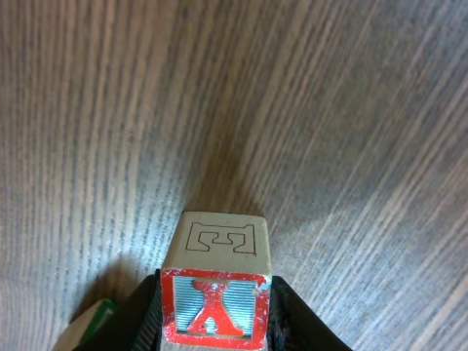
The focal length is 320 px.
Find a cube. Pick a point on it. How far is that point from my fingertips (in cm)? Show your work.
Where the fingertips would meet: pixel (214, 290), depth ≈ 9.5 cm
Cube: pixel (216, 274), depth ≈ 8.4 cm
Ahead = object depth − fingertip depth = 8.4 − 9.5 = -1.1 cm
Right of the fingertips ≈ 0.1 cm
Down from the fingertips ≈ -0.8 cm
Straight-line distance = √(ahead² + right² + down²) = √((-1.1)² + 0.1² + (-0.8)²) = 1.4 cm
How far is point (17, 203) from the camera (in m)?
0.118
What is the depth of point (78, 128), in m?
0.104
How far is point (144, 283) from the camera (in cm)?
8.4
